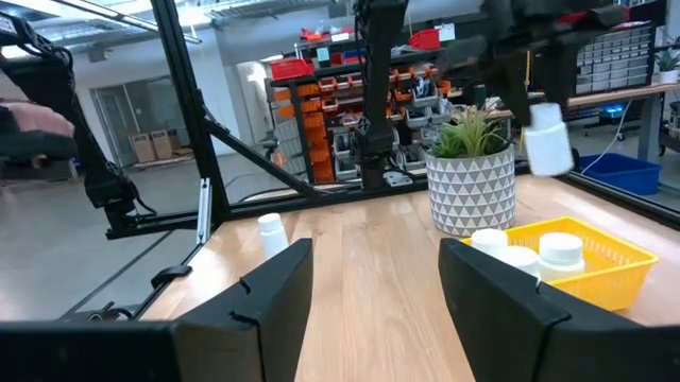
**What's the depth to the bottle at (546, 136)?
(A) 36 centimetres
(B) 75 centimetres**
(A) 36 centimetres

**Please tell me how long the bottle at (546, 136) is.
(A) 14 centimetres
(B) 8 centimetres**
(B) 8 centimetres

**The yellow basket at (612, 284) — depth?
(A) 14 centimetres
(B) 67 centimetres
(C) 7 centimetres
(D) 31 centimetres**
(D) 31 centimetres

